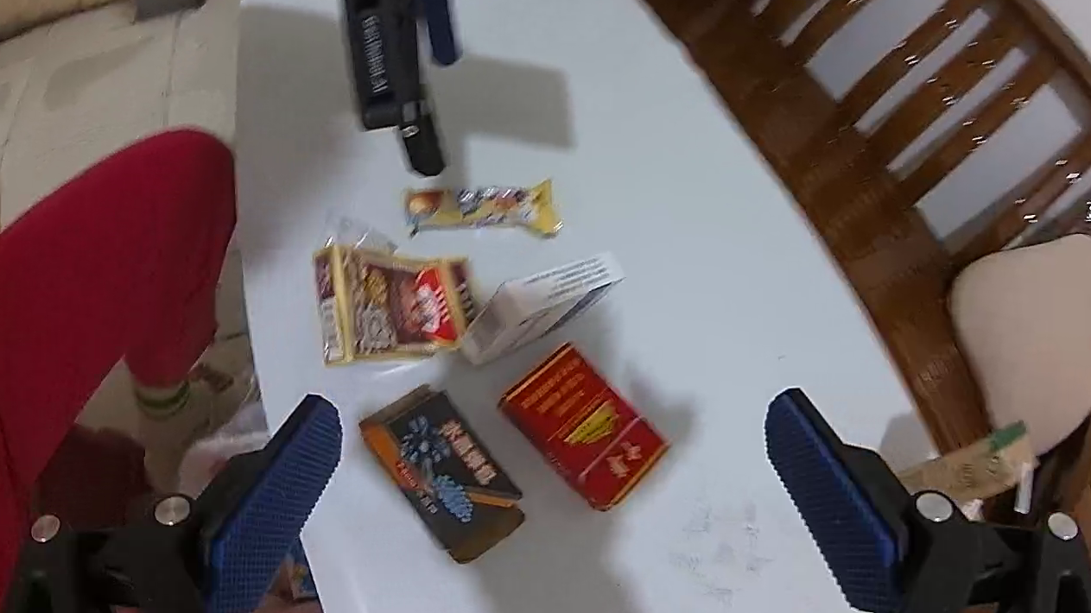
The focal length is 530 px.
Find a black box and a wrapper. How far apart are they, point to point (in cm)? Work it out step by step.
Black box: pixel (440, 474), depth ~ 23.9 cm
Wrapper: pixel (485, 207), depth ~ 36.0 cm
Offset across the image ~ 13.9 cm
Depth offset = 36.0 - 23.9 = 12.1 cm
Straight-line distance = sqrt(offset across the image**2 + depth offset**2) = sqrt(13.9**2 + 12.1**2) = 18.4 cm
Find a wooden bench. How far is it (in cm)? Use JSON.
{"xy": [945, 60], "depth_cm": 94.4}
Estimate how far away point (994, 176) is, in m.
0.901
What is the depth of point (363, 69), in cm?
17.9
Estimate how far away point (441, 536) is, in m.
0.223
